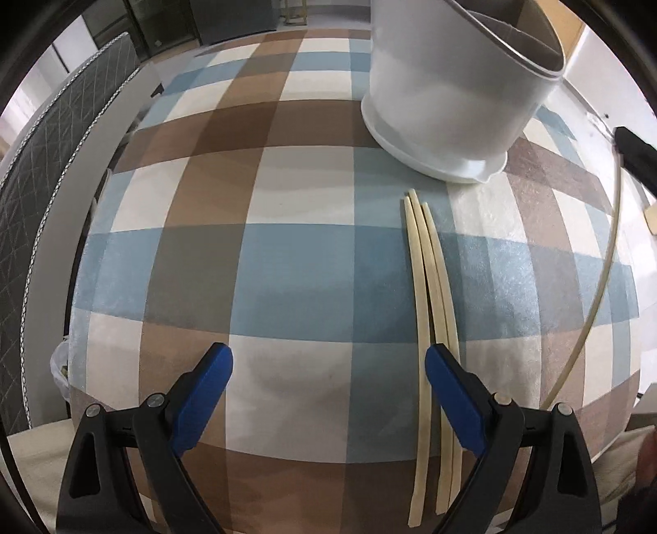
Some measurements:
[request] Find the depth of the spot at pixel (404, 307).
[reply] approx. 12.5 cm
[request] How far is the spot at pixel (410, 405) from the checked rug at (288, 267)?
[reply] approx. 9.5 cm
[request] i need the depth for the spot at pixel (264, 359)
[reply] approx. 11.9 cm
